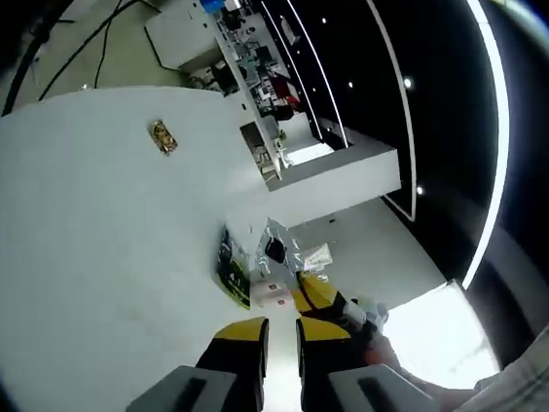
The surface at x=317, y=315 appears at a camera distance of 0.6 ft.
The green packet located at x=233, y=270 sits 1.2 ft from the camera.
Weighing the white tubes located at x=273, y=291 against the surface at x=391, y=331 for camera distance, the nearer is the white tubes located at x=273, y=291.
